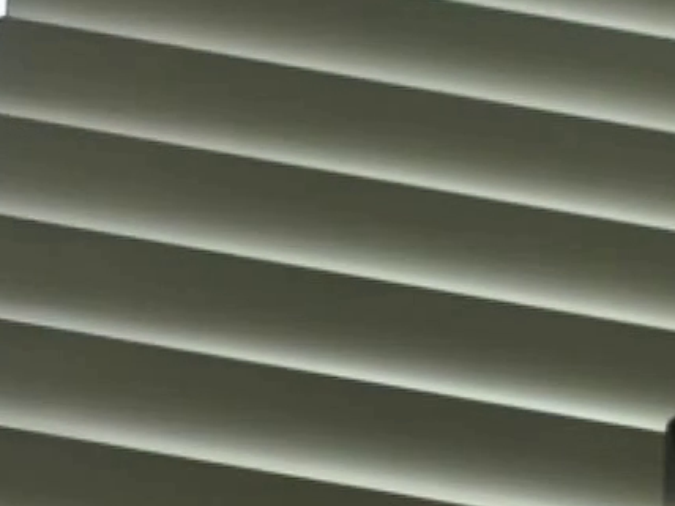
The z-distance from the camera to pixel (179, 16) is 23.4 centimeters.
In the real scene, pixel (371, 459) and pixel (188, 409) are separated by 3.4 centimeters, point to point.
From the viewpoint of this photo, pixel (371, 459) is 20.9 centimeters away.
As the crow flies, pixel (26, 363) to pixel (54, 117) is 4.7 centimeters.
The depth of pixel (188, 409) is 21.4 centimeters.
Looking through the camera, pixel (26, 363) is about 22.0 centimeters away.
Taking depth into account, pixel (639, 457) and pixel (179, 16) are 12.2 centimeters apart.
